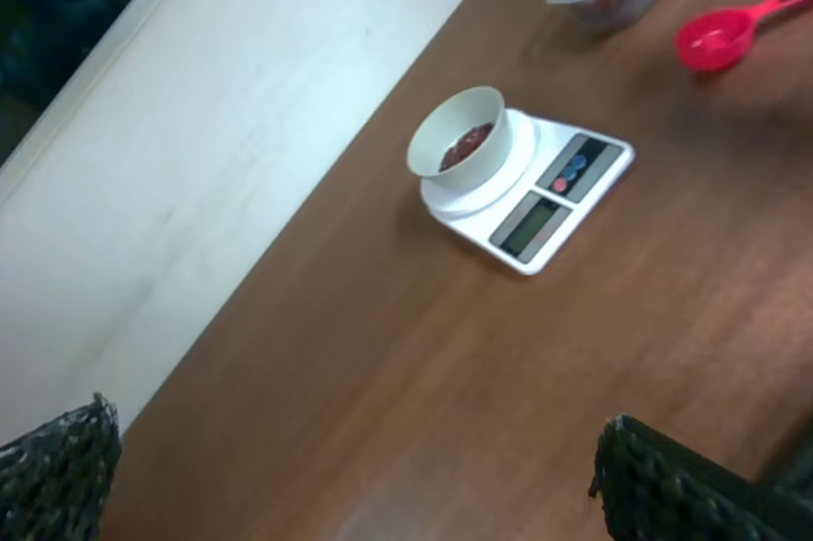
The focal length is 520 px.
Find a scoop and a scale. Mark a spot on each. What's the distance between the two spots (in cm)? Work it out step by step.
Scoop: at (715, 40), depth ≈ 46.9 cm
Scale: at (518, 215), depth ≈ 51.1 cm
Difference in the image plane ≈ 23.4 cm
Depth difference = 51.1 - 46.9 = 4.2 cm
Straight-line distance = √(difference in the image plane² + depth difference²) = √(23.4² + 4.2²) = 23.8 cm
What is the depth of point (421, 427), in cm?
47.7
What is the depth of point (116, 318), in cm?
83.6
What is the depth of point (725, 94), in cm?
45.0
